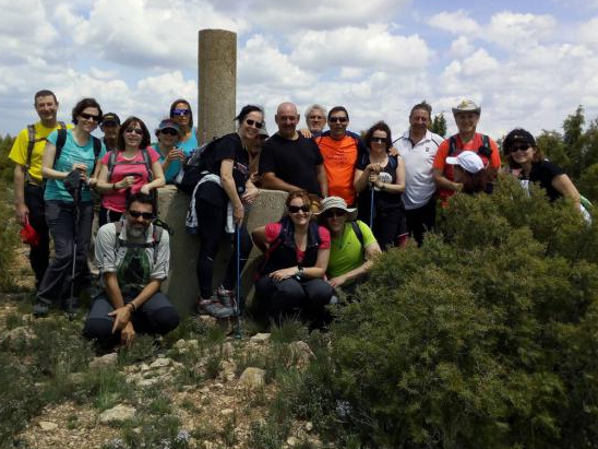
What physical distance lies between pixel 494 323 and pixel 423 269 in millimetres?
649

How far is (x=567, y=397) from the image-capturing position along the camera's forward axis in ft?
13.1

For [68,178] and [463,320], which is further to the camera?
[68,178]

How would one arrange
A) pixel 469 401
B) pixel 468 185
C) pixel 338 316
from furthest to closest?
pixel 468 185, pixel 338 316, pixel 469 401

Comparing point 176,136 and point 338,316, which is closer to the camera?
point 338,316

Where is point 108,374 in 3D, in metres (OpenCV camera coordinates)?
(-1.38, 1.08, 4.60)

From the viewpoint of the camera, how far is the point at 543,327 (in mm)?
4165

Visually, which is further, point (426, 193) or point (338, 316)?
point (426, 193)

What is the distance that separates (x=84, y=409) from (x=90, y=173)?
98.0 inches

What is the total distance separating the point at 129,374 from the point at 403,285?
87.0 inches

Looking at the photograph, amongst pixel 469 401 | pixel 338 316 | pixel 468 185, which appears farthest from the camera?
pixel 468 185

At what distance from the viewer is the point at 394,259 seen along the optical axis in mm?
4855

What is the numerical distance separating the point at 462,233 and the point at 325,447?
6.62 feet

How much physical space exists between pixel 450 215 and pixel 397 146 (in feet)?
4.88

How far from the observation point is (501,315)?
4.08 m

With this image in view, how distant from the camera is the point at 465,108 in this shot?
19.4 feet

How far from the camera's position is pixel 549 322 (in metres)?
4.20

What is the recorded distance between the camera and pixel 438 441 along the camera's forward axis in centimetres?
378

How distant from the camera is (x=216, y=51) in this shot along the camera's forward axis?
7.84 m

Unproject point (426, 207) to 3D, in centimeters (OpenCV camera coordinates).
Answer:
(129, -18, 639)

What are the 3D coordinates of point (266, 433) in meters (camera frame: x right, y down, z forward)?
(-0.20, 1.28, 3.90)

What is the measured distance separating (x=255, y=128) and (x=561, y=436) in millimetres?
3529

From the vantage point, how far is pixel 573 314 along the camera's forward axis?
14.1ft
